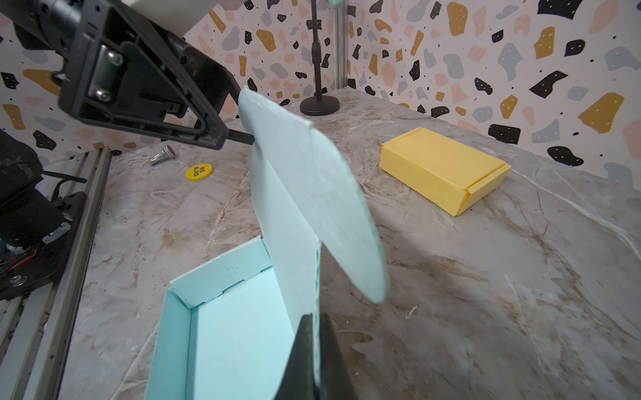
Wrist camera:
1. What's the z-distance of the spot at pixel [512, 86] from the camera?
Looks like 16.8 inches.
2. Find out if the spot at pixel [448, 133] is farther than 39 inches from the camera
No.
3. Quick one: depth of the spot at pixel [237, 192]?
It's 15.5 inches away.
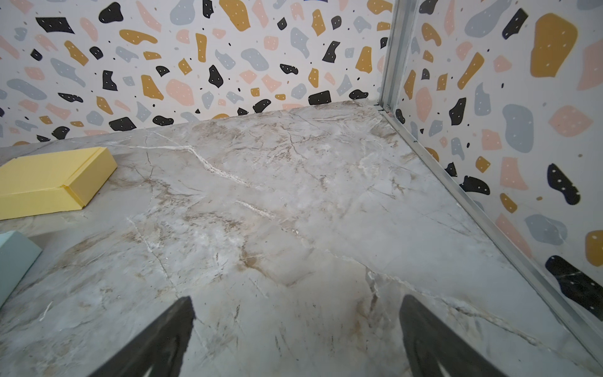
4. What's the z-distance of the spot at pixel [491, 345] from the camera?
Looks like 6.8 inches.
5. Find out if the spot at pixel [110, 226] is farther than 8 inches from the camera
Yes.
6. Quick one: depth of the spot at pixel [414, 165]?
It's 13.2 inches away.
